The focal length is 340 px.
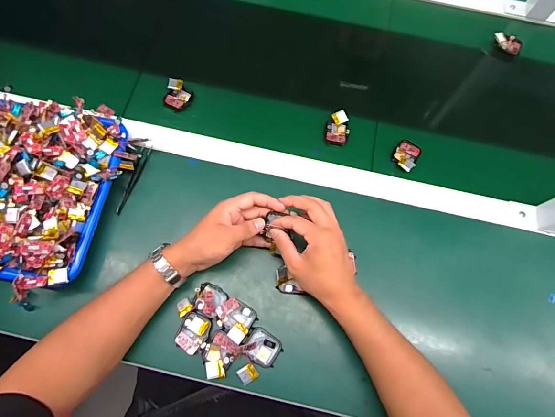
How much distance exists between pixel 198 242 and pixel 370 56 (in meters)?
0.989

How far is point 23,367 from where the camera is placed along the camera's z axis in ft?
1.188

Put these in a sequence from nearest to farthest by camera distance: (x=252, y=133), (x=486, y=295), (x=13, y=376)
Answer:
(x=13, y=376) → (x=486, y=295) → (x=252, y=133)

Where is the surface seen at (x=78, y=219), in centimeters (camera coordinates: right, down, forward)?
(-26.5, 1.5, 45.0)

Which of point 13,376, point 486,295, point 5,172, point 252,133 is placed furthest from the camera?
point 252,133

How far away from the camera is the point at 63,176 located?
1.445ft

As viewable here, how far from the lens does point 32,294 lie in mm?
456

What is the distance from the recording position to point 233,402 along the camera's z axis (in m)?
0.476

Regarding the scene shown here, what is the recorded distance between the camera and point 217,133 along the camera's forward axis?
57.3 centimetres

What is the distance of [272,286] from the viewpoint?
46.3 centimetres

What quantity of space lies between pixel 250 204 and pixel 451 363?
33.0 cm

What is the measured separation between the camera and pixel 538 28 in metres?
0.686

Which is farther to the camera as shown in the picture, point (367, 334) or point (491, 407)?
point (491, 407)

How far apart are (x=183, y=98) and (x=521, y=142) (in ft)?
2.343

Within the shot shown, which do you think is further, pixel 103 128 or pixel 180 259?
pixel 103 128

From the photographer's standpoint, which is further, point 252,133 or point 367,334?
point 252,133

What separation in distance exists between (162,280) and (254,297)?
4.85 inches

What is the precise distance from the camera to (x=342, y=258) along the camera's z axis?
1.311ft

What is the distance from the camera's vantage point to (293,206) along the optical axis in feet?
1.439

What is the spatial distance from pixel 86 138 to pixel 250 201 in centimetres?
25.4

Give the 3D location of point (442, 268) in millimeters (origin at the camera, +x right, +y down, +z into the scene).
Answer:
(231, 85, 476)

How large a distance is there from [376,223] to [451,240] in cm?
10.8

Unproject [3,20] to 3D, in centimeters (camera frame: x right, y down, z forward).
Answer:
(-57.9, -39.7, 71.7)
